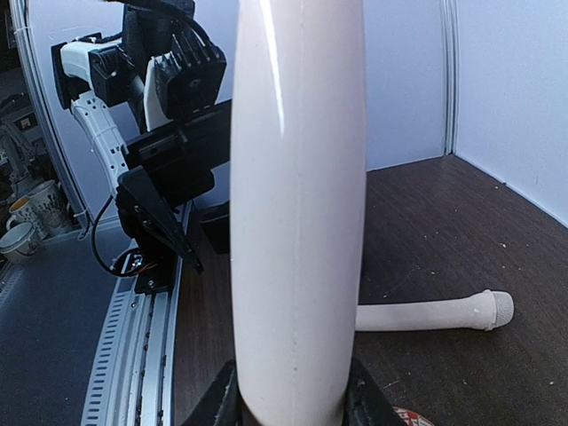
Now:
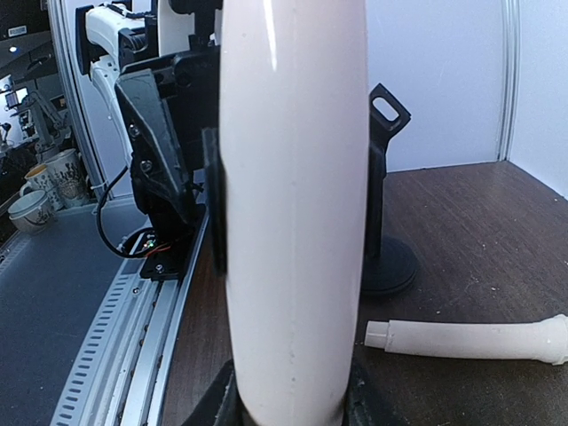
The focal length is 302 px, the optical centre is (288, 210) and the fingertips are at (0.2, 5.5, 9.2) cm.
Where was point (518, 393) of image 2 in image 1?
[456, 355]
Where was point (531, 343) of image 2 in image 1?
[461, 314]
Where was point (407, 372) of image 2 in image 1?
[361, 345]
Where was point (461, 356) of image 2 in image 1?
[404, 329]
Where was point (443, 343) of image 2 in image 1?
[389, 320]
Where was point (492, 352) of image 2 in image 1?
[429, 324]
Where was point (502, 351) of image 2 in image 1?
[438, 322]
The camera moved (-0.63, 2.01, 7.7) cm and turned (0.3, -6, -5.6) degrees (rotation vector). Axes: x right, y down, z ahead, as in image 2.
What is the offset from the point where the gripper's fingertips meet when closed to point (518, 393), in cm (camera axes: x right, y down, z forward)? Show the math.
Same point in image 1: (456, 355)
Lens distortion: too large to triangulate
Depth by eye ≈ 18.1 cm
Right of the camera ≈ 20.9 cm
Down from the camera ≈ 16.6 cm
From the fingertips = (right, down, depth) - fingertips = (20.9, 16.6, 18.1) - (0.2, 5.5, 9.2) = (20.7, 11.1, 8.9) cm
Between the fingers? no
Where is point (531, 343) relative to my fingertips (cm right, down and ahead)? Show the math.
Same point in image 1: (461, 314)
Lens distortion: too large to triangulate
Depth by eye ≈ 19.3 cm
Right of the camera ≈ 22.1 cm
Down from the camera ≈ 12.0 cm
From the fingertips = (right, down, depth) - fingertips = (22.1, 12.0, 19.3) - (0.2, 5.5, 9.2) = (21.9, 6.5, 10.1) cm
Between the fingers? no
